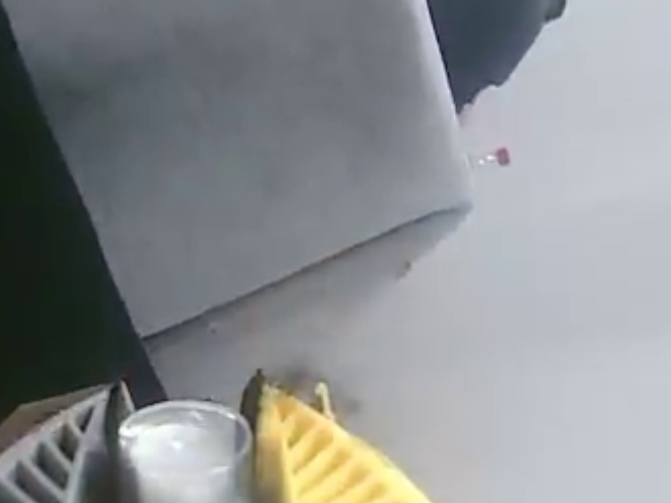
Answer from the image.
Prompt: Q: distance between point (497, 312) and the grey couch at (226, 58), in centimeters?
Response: Approximately 115.3cm.

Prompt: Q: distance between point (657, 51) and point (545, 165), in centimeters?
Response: Approximately 25.6cm.

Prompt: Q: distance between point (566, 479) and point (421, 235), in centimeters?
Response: Approximately 82.2cm.

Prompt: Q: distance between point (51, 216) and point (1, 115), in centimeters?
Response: Approximately 5.8cm.

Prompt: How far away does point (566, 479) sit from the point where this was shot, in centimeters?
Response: Estimated at 136.7cm.

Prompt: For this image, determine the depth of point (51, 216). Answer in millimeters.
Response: I'd estimate 475mm.

